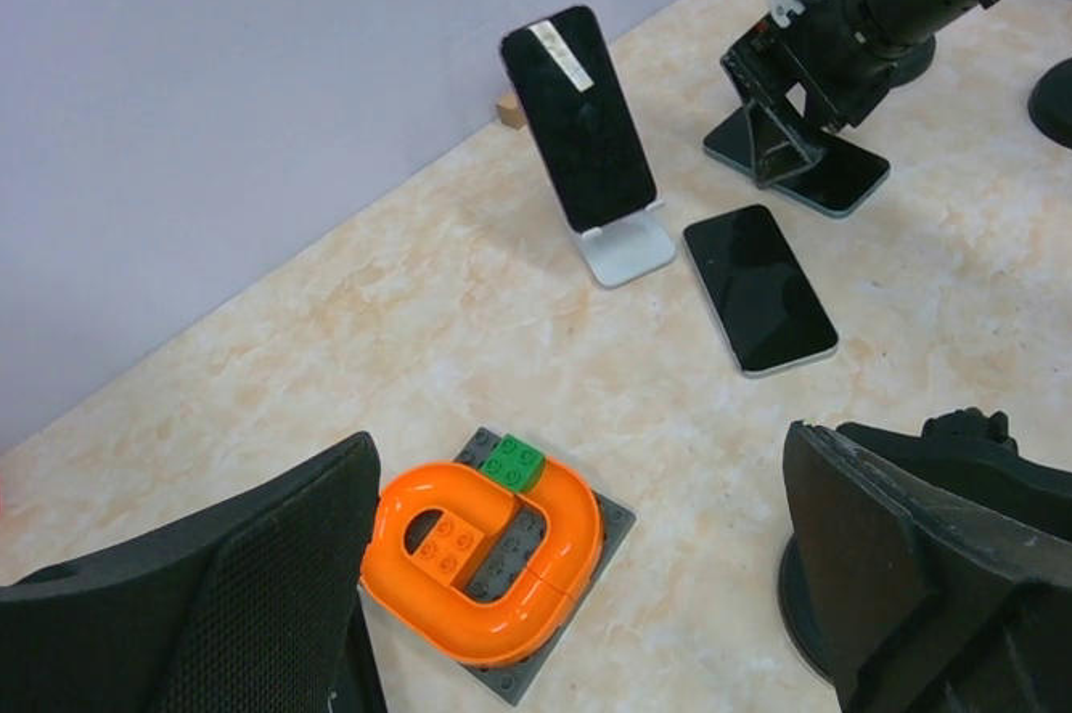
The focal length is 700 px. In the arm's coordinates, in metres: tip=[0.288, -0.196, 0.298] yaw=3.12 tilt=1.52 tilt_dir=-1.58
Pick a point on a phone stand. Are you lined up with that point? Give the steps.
Phone stand: pixel (627, 249)
Where the gripper would land if lowered straight down: (703, 704)
Gap right in the image ≈ -0.027 m
Gap up in the image ≈ 0.324 m
Image right, in the arm's axes = (cos(yaw), sin(yaw)) = (cos(3.12), sin(3.12)) = (-1.000, 0.022)
Image up, in the arm's axes = (-sin(yaw), cos(yaw)) = (-0.022, -1.000)
Move = gap right × image right + gap up × image up = -0.027 × (-1.000, 0.022) + 0.324 × (-0.022, -1.000) = (0.020, -0.325) m
Target = tip + move = (0.288, -0.196) + (0.020, -0.325) = (0.308, -0.521) m
Length of the move = √(0.020² + (-0.325)²) = 0.326 m
Lined up (within 0.02 m)? 0.326 ≥ 0.02, so no
